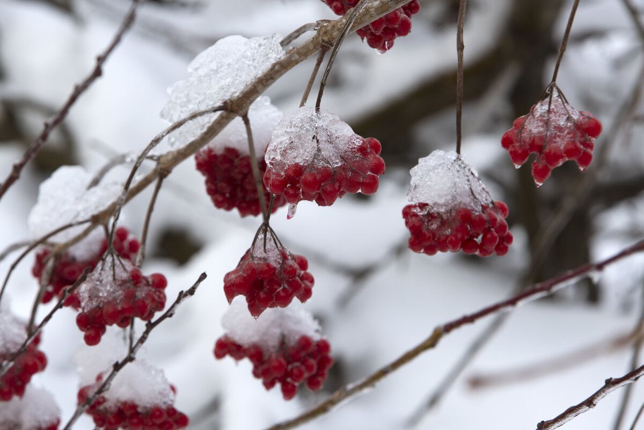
With the gripper opened to 4 cm, will the snow-covered berry cluster located at (319, 159) fit between the fingers? Write 1 for yes and 0 for no.
0
In the actual world, the snow-covered berry cluster located at (319, 159) is how far from the berry cluster located at (284, 363)? Use cm. Tell me briefly.
I get 15.7 cm.
What is the real-world size of the berry stem located at (255, 170) at its longest? Use cm. Tell me briefly.
Around 6.0 cm, longest side.
how long the berry cluster located at (284, 363) is? Use cm. Tell me briefly.
Maybe 7.0 cm.
Depth to the snow-covered berry cluster located at (319, 159), please. Use cm. Tell me briefly.
About 33.4 cm from the camera.
